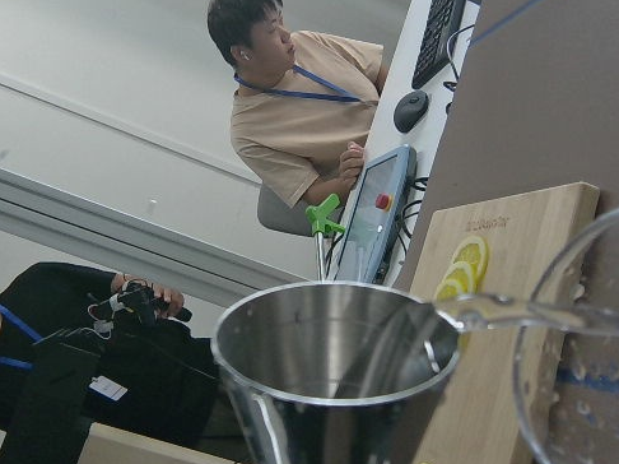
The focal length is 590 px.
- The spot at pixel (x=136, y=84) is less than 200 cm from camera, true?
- No
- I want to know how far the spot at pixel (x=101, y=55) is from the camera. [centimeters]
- 245.0 cm
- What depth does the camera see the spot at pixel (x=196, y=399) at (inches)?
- 62.6 in
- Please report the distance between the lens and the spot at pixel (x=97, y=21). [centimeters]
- 244.8 cm
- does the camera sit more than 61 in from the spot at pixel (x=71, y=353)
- No
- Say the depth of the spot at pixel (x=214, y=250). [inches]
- 25.7 in
